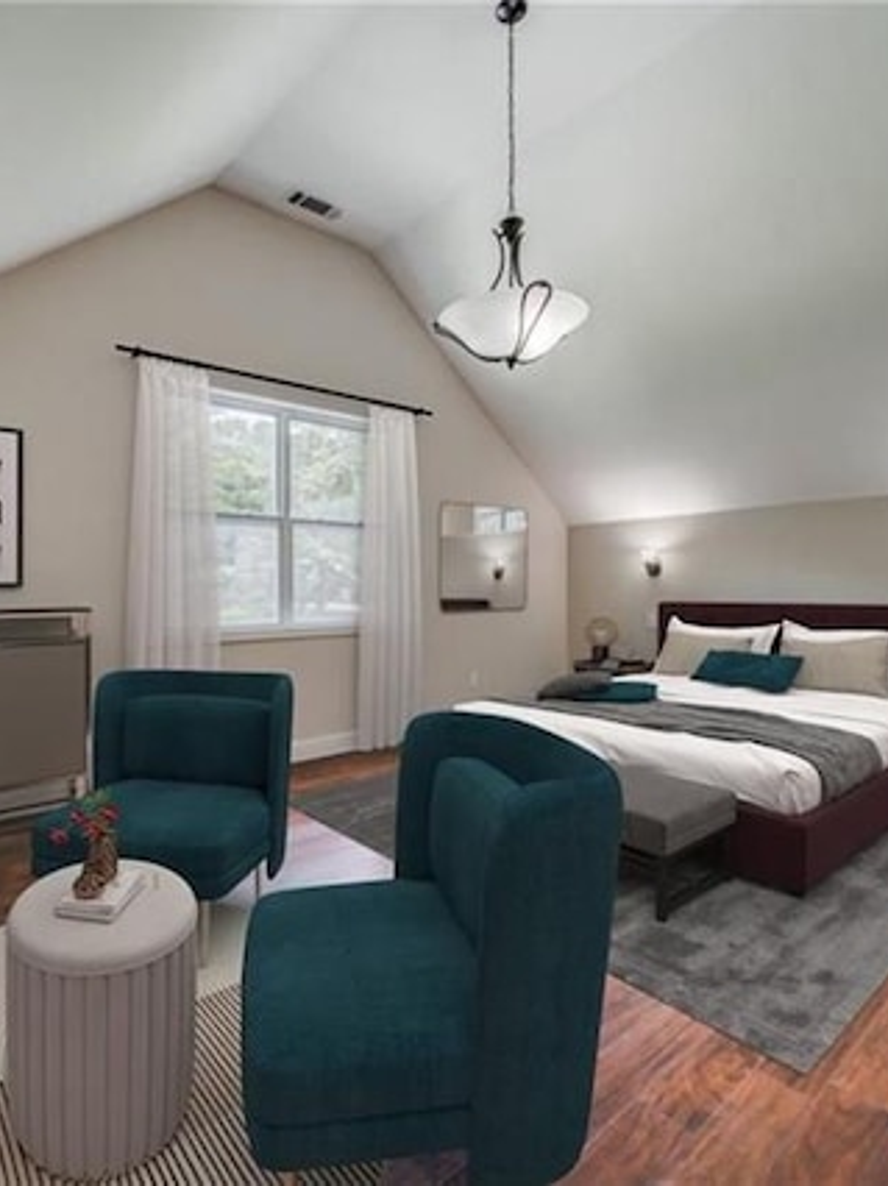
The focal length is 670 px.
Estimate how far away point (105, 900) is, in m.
1.45
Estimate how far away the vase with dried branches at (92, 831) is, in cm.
152.3
